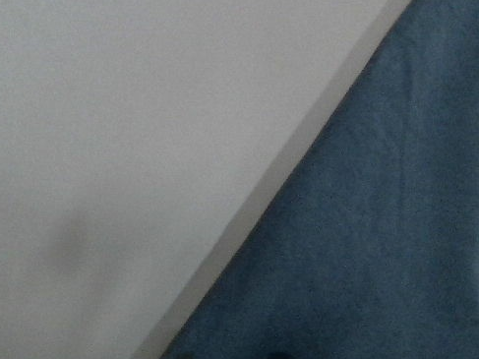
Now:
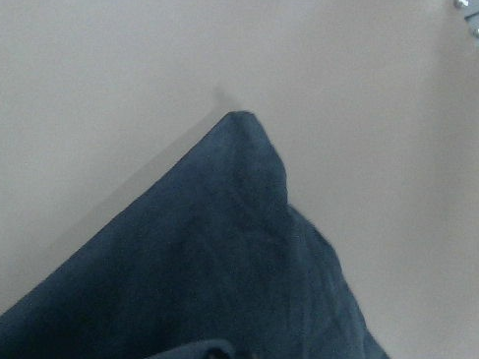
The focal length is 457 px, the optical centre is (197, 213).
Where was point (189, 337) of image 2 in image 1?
out of view
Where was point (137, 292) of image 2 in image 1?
out of view
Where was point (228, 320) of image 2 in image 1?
out of view
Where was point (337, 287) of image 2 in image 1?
out of view
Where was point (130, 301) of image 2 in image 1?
out of view
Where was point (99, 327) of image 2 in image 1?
out of view
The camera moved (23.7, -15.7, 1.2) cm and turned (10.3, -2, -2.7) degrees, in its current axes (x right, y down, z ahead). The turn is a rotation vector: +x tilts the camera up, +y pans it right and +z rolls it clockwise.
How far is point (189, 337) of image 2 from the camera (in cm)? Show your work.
Match in image 1: out of view, so can't triangulate
Depth by eye: about 23.8 cm
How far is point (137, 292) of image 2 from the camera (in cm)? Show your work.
Match in image 1: out of view, so can't triangulate
Depth by eye: about 23.3 cm
